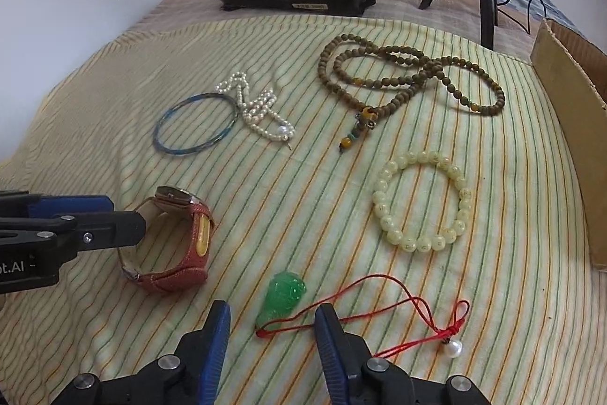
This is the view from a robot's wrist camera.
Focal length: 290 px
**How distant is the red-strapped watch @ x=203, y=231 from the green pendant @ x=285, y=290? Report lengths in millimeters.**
51

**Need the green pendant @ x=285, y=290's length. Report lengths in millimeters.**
30

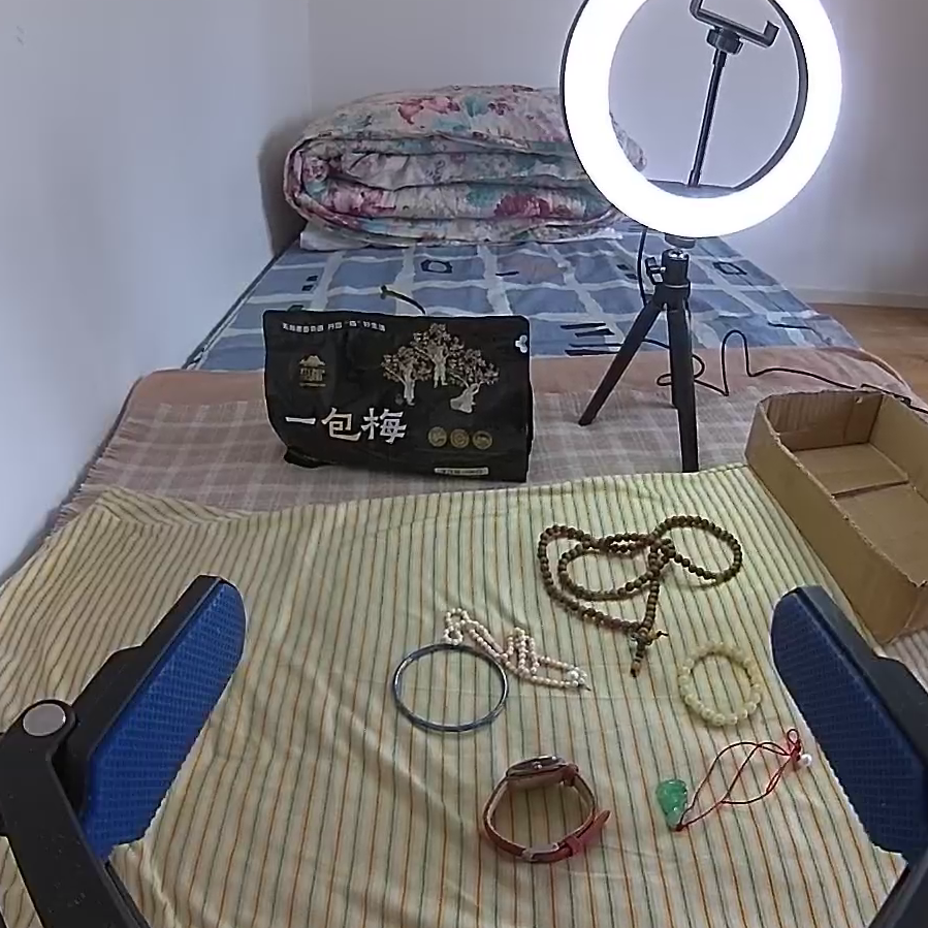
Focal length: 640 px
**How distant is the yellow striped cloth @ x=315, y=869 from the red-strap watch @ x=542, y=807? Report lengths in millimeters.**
126

